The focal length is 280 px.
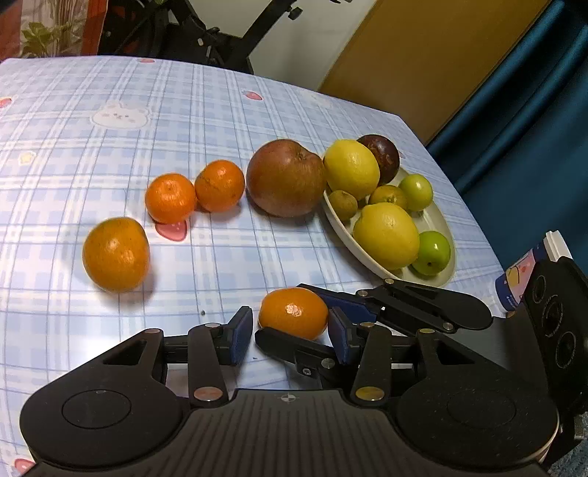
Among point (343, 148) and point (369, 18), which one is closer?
point (343, 148)

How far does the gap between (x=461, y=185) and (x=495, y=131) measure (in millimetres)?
175

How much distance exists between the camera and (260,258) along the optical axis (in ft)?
0.668

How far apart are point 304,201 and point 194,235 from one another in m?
0.086

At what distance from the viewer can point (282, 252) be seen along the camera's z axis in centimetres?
21.5

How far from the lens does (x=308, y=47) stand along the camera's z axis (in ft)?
3.148

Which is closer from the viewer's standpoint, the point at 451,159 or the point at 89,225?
the point at 89,225

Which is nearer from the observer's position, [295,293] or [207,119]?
[295,293]

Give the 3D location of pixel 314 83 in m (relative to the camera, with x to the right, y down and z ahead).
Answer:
(0.115, -0.759, 1.107)

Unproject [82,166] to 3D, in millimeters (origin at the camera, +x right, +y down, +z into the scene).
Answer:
(-171, -68, 173)

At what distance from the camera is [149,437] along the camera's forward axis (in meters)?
0.041

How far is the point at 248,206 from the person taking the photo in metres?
0.225

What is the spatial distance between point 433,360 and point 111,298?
0.167m

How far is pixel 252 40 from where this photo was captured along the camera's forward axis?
74.2cm

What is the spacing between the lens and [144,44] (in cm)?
73.3

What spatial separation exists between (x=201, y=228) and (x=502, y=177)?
60.9 cm

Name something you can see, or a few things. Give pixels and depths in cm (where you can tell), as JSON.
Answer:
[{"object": "big reddish-brown apple", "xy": [285, 178], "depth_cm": 19.5}, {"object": "small mandarin", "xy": [292, 312], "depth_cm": 14.3}, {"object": "cream oval plate", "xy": [346, 228]}, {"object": "printed cup", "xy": [515, 283], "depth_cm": 30.0}, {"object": "dark round fruit", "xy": [380, 154], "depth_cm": 27.0}]

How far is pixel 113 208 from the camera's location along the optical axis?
17.0 cm
